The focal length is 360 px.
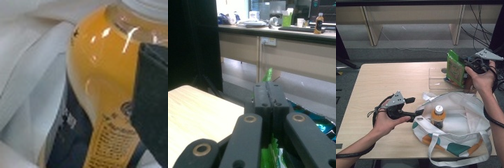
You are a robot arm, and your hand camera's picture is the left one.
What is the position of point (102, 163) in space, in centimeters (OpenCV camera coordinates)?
(0.8, 4.1, 19.9)

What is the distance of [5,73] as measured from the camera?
0.303 m

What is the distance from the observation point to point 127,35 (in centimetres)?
15.8

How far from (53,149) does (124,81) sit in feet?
0.266

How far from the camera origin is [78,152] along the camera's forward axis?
20.2cm

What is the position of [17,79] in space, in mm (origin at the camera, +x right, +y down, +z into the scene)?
(-57, -3, 304)

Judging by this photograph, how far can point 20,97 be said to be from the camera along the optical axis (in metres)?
0.294

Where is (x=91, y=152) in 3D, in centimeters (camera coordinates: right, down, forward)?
(0.2, 3.5, 19.6)

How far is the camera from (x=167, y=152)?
0.096 m

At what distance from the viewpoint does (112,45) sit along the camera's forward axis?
16.0cm

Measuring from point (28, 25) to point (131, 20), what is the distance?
0.640ft

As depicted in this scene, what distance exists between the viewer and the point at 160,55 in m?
0.099

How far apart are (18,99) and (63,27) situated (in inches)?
3.89

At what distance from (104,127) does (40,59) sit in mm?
161

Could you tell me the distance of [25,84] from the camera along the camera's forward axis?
304mm

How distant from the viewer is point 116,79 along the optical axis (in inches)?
6.33
